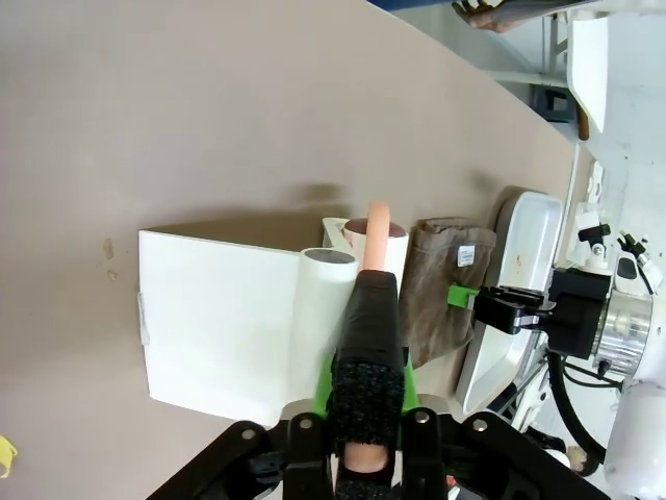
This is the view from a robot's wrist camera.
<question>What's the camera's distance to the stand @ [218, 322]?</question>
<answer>about 18.1 centimeters</answer>
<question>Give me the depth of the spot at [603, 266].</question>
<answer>about 31.4 centimeters</answer>
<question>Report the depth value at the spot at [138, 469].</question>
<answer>about 20.3 centimeters</answer>
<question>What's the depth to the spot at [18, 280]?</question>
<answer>about 13.4 centimeters</answer>
